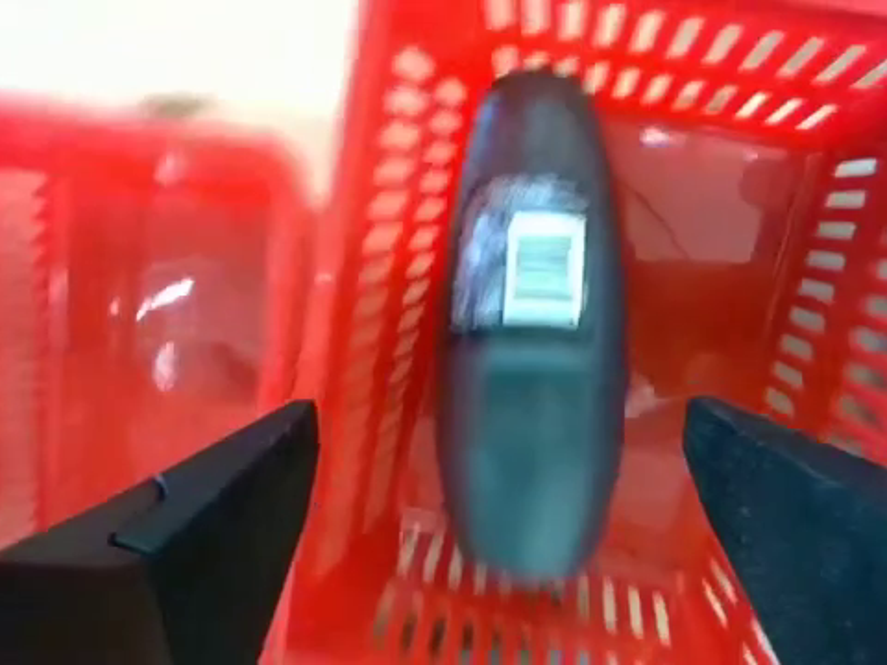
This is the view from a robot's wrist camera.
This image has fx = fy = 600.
<question>Across and up/down, how far is the dark grey bottle from where the TCP is pointing? Use millimeters. A rough figure will do.</question>
<answer>4 to the right, then 3 up</answer>
<question>What's the remaining forward stroke to the dark grey bottle? Use millimeters. A rough figure will do. Digits only.</question>
<answer>22</answer>
